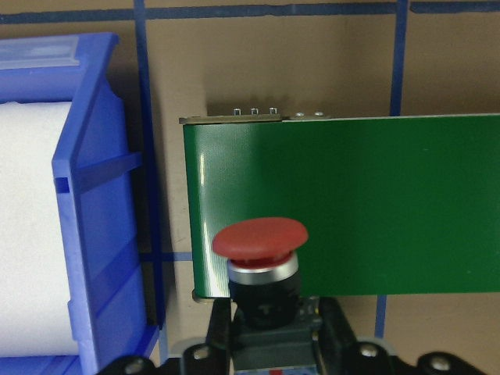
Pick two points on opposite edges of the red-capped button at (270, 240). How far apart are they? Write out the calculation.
Real span ≈ 3.6 cm
Endpoints: (213, 240), (306, 240)
Span in the image = 306 - 213 = 93 px
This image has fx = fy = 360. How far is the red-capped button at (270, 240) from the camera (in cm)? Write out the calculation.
Distance from the camera = focal length * real span / span in the image = 360 * 3.6 / 93 = 13.9 cm
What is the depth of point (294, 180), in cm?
29.4
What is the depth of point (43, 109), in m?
0.325
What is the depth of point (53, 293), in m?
0.361
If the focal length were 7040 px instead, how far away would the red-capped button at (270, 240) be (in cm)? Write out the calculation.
Distance from the camera = focal length * real span / span in the image = 7040 * 3.6 / 93 = 272.5 cm
